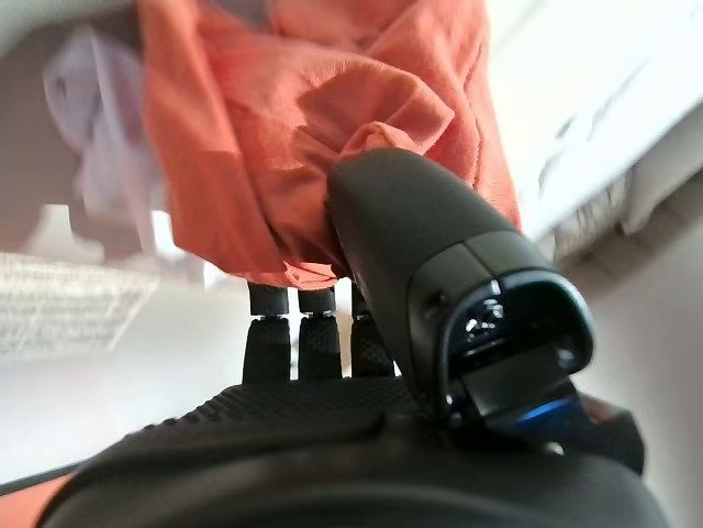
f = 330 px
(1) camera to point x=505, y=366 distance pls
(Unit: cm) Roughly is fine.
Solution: 5 centimetres
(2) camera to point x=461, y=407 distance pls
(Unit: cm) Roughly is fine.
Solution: 5 centimetres
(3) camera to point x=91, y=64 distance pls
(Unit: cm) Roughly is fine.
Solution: 20 centimetres
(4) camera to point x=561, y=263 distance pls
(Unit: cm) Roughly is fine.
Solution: 193 centimetres
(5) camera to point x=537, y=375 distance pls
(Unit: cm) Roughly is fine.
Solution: 5 centimetres
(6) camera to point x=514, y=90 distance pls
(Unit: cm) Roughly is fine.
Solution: 48 centimetres
